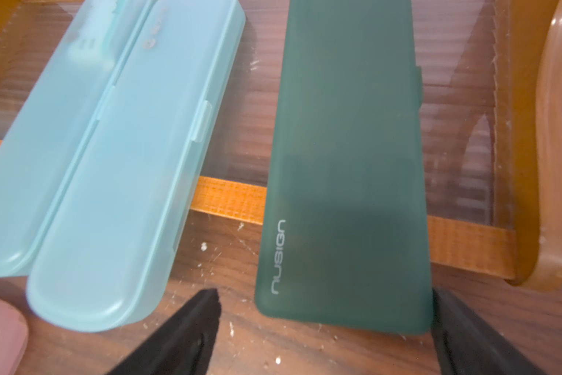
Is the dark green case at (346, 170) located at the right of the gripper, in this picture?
Yes.
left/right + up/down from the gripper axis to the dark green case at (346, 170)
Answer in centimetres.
Right by 1.5 centimetres and up by 3.4 centimetres.
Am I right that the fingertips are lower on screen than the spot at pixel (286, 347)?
No.
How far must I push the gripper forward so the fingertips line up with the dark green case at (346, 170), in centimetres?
3.7 centimetres.
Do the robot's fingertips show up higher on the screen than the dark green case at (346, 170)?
No.
